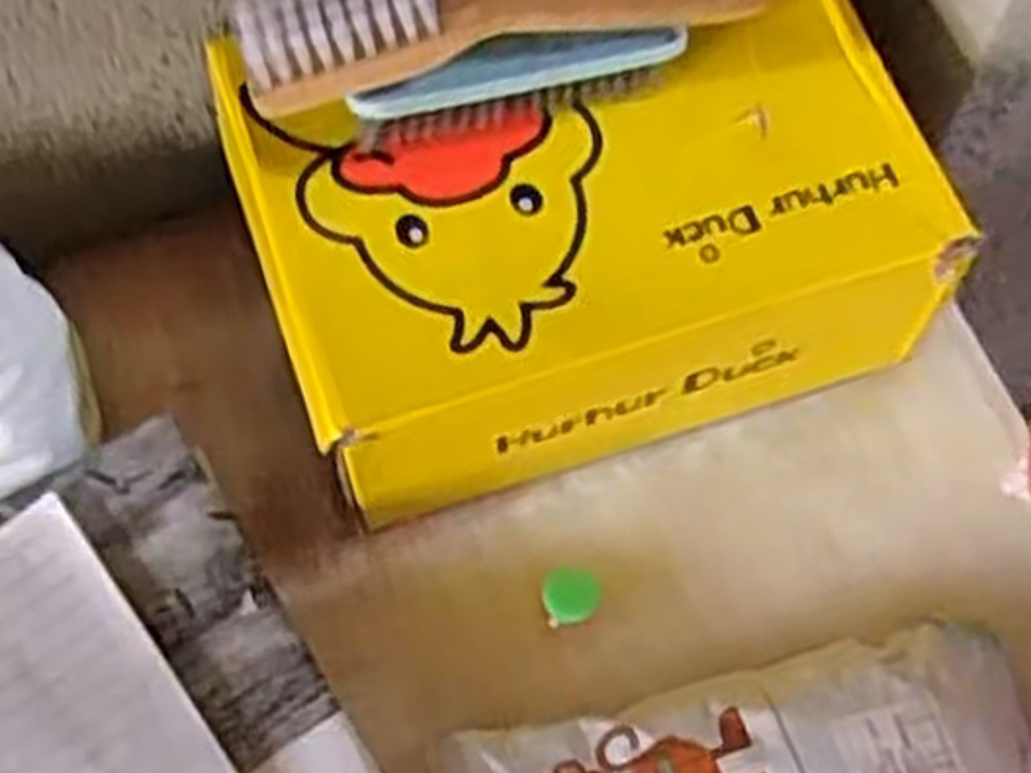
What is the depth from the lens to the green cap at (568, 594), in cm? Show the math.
Opposite edges: (565, 567), (565, 628)
True size across the line of sight ≈ 2.5 cm
Size in the image = 628 - 567 = 61 px
Focal length ≈ 1490 px
Distance from the camera = focal length × true size / size in the image = 1490 × 2.5 / 61 = 61.1 cm
